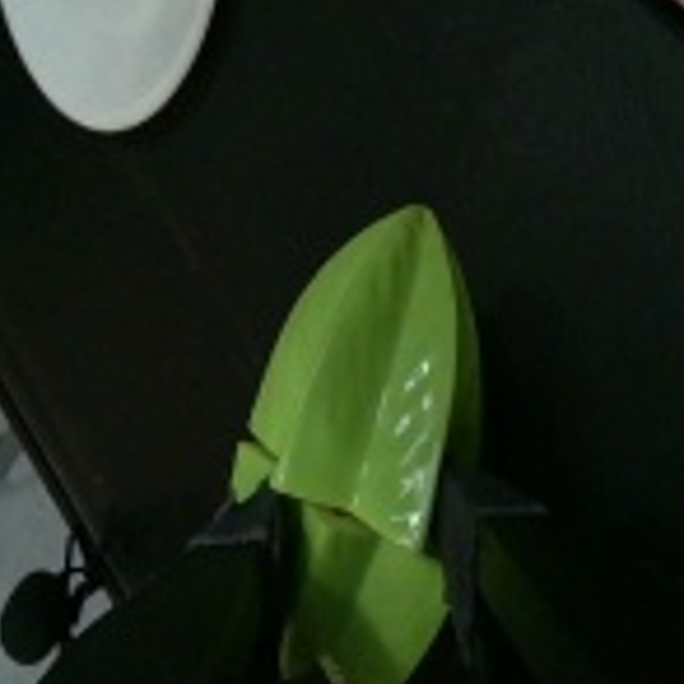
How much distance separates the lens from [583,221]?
0.179 metres

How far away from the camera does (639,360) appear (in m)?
0.176

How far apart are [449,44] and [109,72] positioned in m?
0.122

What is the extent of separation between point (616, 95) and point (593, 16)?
0.048ft

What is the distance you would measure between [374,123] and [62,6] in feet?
0.418

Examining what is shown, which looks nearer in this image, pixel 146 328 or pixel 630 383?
pixel 630 383

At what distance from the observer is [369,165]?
0.682 ft

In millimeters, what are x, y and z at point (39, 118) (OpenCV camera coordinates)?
(-116, -64, 282)

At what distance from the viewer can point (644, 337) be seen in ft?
0.574

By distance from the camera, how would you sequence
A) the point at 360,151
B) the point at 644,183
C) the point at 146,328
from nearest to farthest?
the point at 644,183 < the point at 360,151 < the point at 146,328

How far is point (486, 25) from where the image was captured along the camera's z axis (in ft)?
0.610

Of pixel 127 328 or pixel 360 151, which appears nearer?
pixel 360 151

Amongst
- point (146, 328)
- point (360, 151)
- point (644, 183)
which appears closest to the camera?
point (644, 183)

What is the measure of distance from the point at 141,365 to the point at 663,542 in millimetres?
181

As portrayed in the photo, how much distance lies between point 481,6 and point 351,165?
0.155 feet

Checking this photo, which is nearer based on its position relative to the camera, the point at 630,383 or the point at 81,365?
the point at 630,383

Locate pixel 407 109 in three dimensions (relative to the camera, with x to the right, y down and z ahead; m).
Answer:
(0.017, -0.046, 0.200)

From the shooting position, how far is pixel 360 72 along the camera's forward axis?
0.675 feet

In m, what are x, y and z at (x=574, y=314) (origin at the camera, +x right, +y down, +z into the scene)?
(0.058, -0.005, 0.183)

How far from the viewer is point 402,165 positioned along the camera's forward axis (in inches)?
7.98

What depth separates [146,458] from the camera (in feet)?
0.904

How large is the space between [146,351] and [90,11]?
3.51 inches

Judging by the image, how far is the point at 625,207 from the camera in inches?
6.84
